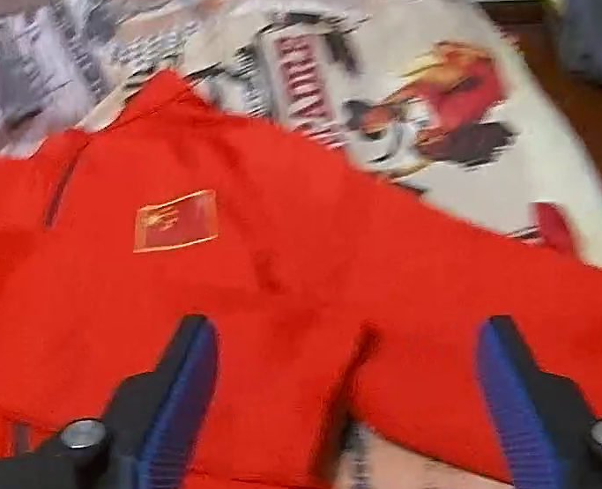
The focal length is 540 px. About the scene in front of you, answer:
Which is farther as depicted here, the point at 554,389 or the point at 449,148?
the point at 449,148

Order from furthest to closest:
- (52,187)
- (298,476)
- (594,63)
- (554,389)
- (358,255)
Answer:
(594,63)
(52,187)
(358,255)
(298,476)
(554,389)

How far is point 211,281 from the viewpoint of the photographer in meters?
0.344

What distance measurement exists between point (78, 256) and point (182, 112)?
17.2cm

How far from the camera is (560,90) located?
45.75 inches

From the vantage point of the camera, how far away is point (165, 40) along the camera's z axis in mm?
601

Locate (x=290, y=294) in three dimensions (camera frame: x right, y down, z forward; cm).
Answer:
(-0.7, 3.2, 34.0)

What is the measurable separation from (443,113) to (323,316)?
25.4 centimetres

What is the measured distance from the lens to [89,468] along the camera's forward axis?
0.237ft

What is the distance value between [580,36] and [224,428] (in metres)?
1.249

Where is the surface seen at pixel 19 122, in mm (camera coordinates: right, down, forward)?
(-335, -135, 567)

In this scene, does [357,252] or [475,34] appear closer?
[357,252]

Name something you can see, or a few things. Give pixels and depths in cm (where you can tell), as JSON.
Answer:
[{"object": "large red jacket", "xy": [217, 315]}, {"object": "newspaper-print sheet", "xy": [360, 52], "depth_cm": 51.7}]

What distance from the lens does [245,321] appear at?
1.061 feet

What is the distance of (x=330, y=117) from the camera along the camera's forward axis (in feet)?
1.630

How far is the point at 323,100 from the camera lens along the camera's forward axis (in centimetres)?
50.2

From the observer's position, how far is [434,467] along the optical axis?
272 millimetres

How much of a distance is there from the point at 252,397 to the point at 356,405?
0.190 feet
